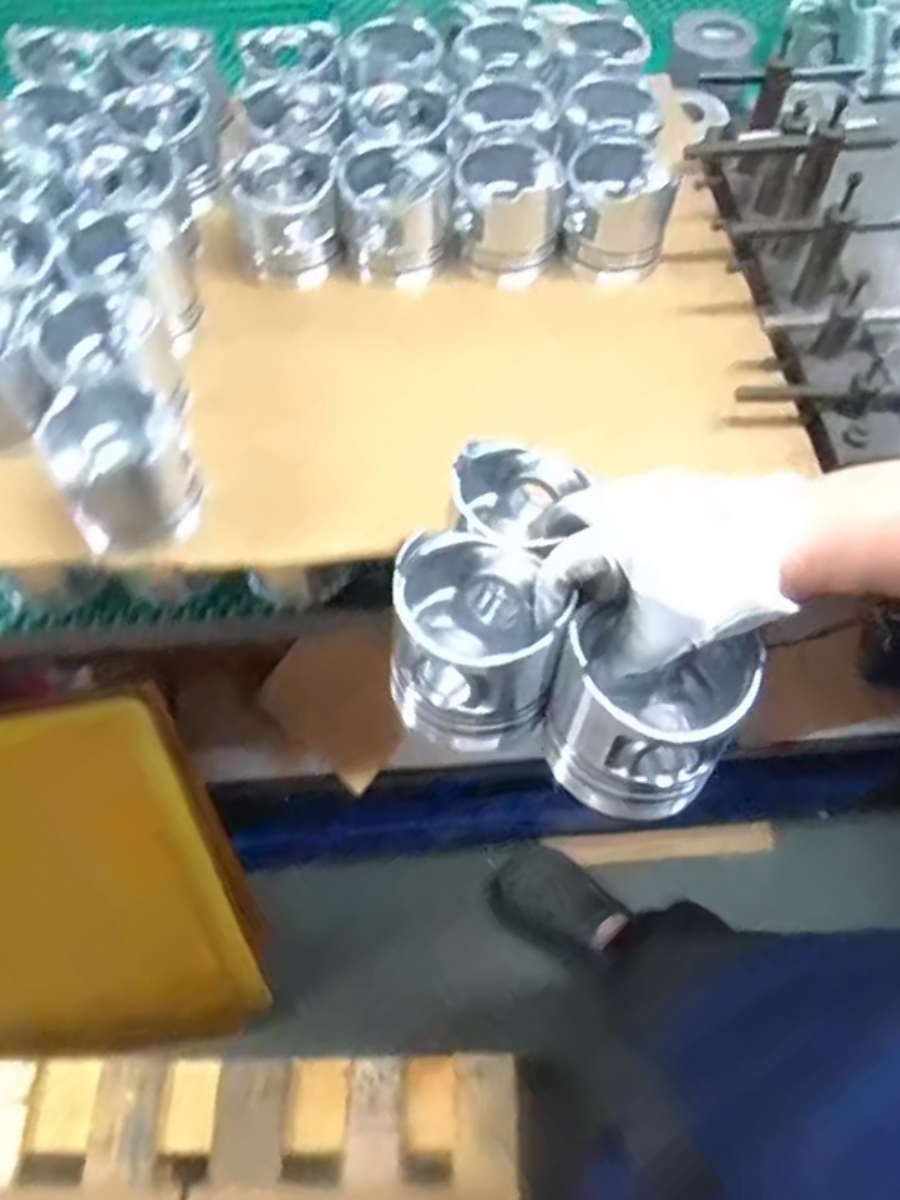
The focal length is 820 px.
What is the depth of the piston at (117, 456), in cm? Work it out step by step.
Endpoints: (94, 380), (142, 551)
Actual size ≈ 12.3 cm
Apparent size = √((142 − 94)² + (551 − 380)²) = 178 px
Distance = focal length × actual size ÷ apparent size = 820 × 12.3 ÷ 178 = 56.7 cm
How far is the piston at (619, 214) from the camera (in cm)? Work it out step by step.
Endpoints: (619, 134), (619, 277)
Actual size ≈ 12.4 cm
Apparent size = 277 − 134 = 143 px
Distance = focal length × actual size ÷ apparent size = 820 × 12.4 ÷ 143 = 71.1 cm
